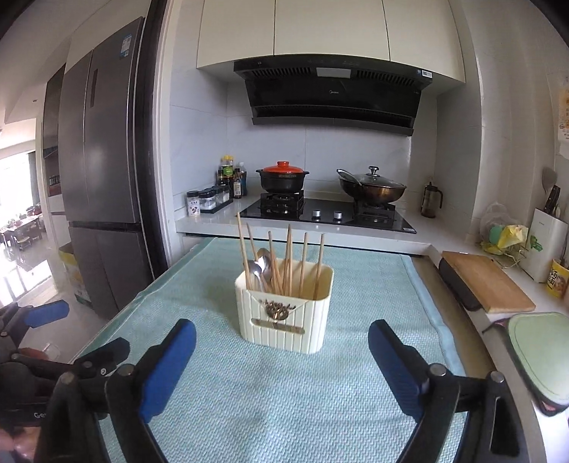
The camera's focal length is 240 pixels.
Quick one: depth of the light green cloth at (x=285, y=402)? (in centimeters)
28.8 centimeters.
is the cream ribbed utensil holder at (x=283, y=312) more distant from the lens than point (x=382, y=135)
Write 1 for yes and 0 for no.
0
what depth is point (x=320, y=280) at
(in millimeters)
444 millimeters.
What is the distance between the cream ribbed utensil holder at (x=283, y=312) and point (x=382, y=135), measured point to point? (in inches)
47.9 inches.
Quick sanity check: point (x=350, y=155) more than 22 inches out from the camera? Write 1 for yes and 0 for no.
1
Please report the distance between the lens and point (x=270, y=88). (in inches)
41.3 inches.
